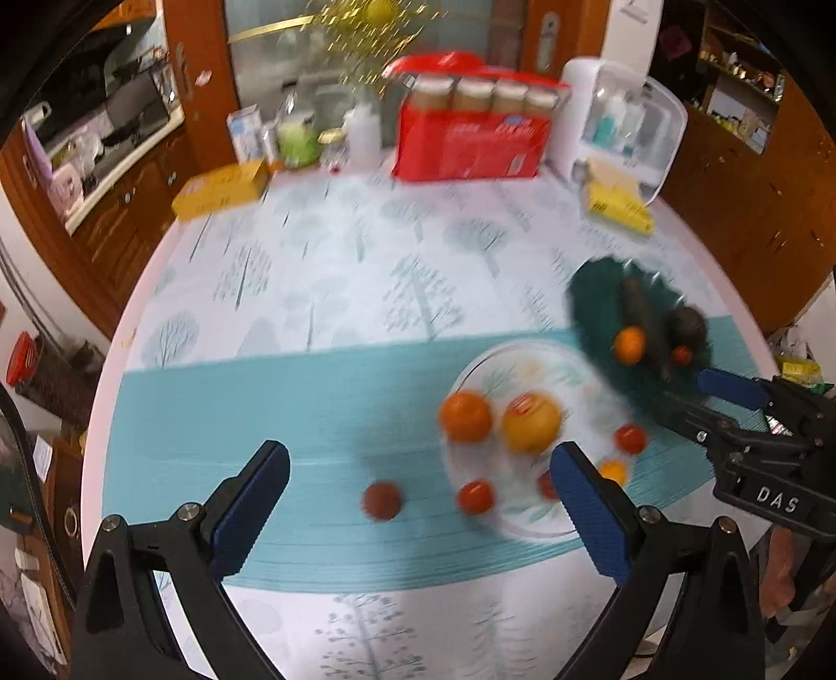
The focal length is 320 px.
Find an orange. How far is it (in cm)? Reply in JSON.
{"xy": [465, 419], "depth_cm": 24.5}
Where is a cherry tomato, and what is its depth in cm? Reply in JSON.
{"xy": [631, 438], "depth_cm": 24.5}
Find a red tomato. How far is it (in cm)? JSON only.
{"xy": [541, 485], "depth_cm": 23.7}
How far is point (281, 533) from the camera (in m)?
0.22
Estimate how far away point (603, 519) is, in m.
0.07
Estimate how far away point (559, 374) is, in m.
0.31
